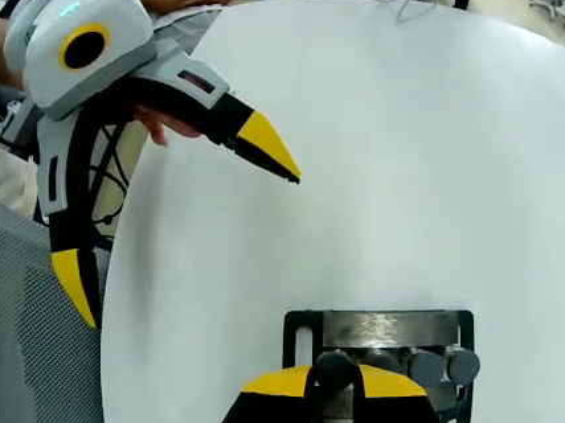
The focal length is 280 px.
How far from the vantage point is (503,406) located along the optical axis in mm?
124

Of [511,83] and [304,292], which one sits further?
[511,83]

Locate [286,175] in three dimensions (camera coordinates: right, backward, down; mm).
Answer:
(2, -168, -22)

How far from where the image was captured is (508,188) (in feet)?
0.644

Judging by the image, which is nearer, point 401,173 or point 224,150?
point 401,173

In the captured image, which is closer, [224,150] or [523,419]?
[523,419]

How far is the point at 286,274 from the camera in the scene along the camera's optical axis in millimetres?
204

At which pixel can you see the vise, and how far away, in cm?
(379,328), 13.8 cm

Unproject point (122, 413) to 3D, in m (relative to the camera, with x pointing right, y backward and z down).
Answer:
(-0.158, -0.177, 0.176)

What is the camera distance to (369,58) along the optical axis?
29.3cm

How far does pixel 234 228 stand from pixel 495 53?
437 millimetres

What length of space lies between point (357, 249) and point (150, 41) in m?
0.198

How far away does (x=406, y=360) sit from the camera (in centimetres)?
11.7

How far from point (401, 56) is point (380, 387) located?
13.87 inches

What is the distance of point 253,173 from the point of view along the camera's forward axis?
0.246 metres

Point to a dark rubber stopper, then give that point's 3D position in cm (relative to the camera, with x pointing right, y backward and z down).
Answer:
(338, 370), at (2.3, -11.0, 7.2)

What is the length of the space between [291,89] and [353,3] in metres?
0.264

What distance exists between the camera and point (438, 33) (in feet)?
1.015

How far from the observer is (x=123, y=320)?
0.212m
